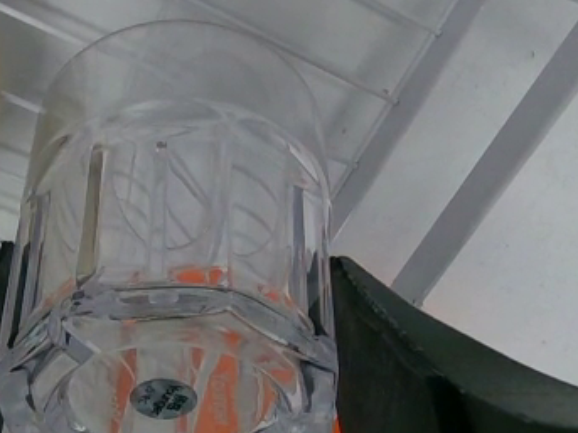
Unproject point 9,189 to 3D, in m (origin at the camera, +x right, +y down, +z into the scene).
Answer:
(-0.115, -0.011, 0.259)

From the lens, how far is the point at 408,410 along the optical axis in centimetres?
9.5

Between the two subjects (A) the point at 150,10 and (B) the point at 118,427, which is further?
(A) the point at 150,10

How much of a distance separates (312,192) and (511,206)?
20.7 cm

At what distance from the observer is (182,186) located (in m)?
0.126

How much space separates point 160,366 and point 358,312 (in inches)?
1.46

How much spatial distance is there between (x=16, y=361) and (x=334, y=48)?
0.629 ft

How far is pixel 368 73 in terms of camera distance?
0.274m

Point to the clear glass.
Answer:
(171, 154)

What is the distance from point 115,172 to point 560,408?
86 millimetres

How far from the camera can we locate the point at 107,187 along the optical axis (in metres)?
0.124

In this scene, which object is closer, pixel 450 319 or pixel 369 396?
pixel 369 396

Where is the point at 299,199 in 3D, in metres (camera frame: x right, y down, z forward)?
(0.002, -0.004, 0.142)

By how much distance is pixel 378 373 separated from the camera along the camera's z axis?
0.365 feet

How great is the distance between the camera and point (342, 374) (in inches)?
5.40

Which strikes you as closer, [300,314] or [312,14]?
[300,314]

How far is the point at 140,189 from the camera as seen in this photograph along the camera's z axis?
124mm

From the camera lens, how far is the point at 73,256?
117 mm
